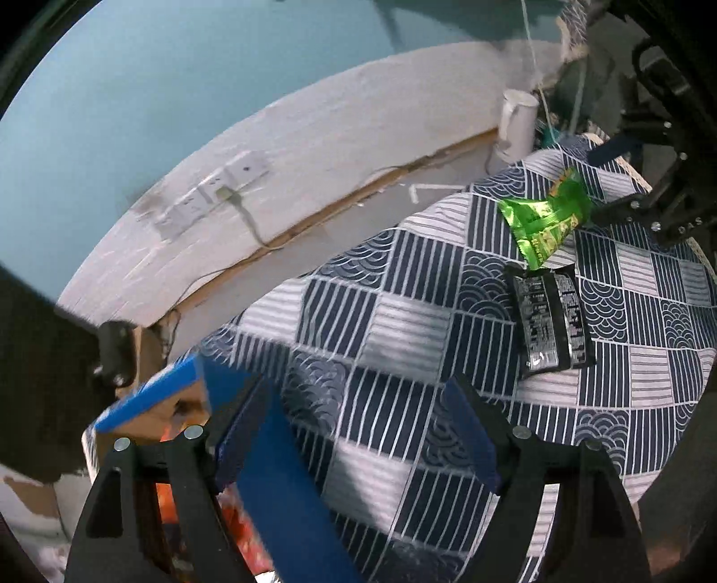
Input: From where this photo was taken, how far away is the spot at pixel (468, 239)? No need to be exact. Tell me briefly.
Output: The camera is 11 in from the spot at pixel (468, 239).
Input: What's the distance to the black packet near (551, 323) from the camera position? No need to be exact. Tell me briefly.
Output: Roughly 8 in from the viewpoint.
Input: Can you tell me which is farther away, the blue-and-white patterned cloth near (403, 323) or the spot at pixel (283, 454)? Tell me briefly.
Output: The more distant is the blue-and-white patterned cloth near (403, 323).
Input: What depth would a depth sensor at the camera report for the blue box near (148, 399)? No need to be exact. Tell me briefly.
Output: I'd say 7 in.
Input: the green snack packet near (547, 211) further from lens than the spot at pixel (140, 301)
(yes/no)
Output: No
Input: Need depth of the spot at pixel (442, 78) from the camera. No need to be exact. Tell me briefly.
Output: Roughly 23 in.
Input: Quick one: depth of the spot at pixel (192, 272)? No need to be exact. Tell me briefly.
Output: Depth: 30 in.
